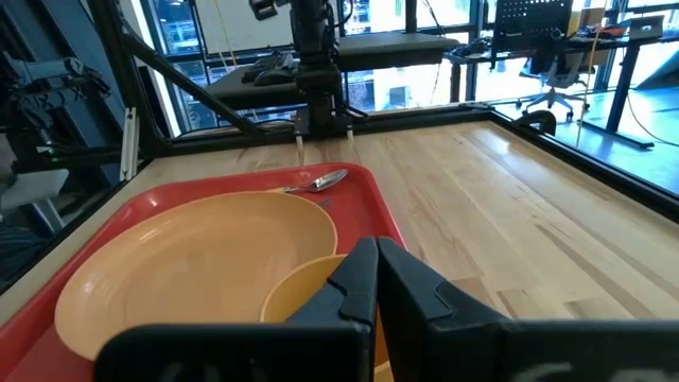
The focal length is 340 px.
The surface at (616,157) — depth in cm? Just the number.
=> 272.8
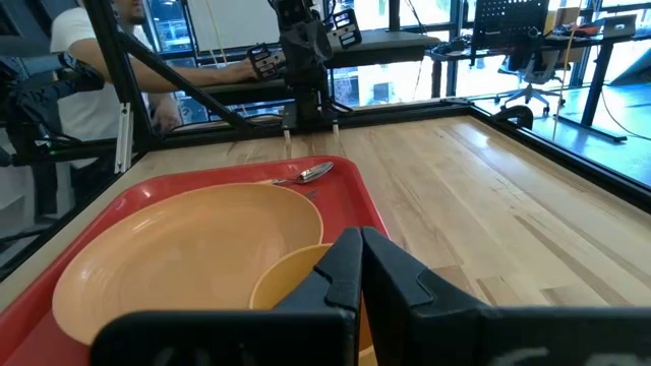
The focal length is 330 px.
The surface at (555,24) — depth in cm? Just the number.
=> 260.2
